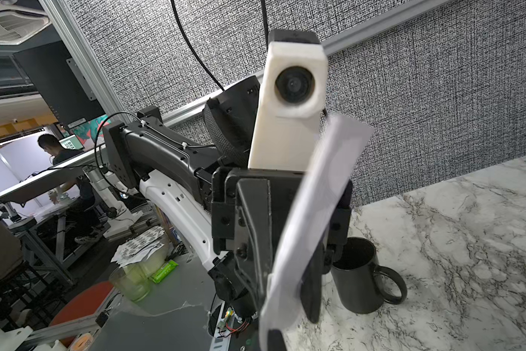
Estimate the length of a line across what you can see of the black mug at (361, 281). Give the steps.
Actual size ≈ 9.5 cm
Edges: (340, 300), (380, 265)
Size in pixels = sqrt((380 - 340)^2 + (300 - 265)^2) = 53 px
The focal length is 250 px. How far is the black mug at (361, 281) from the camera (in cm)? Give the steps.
Distance = focal length * actual size / size in pixels = 250 * 9.5 / 53 = 44.8 cm
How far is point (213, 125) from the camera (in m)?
0.234
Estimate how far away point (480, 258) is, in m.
0.456
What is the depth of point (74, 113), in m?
0.807
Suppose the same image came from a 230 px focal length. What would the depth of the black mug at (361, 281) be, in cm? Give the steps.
Distance = focal length * actual size / size in pixels = 230 * 9.5 / 53 = 41.2 cm
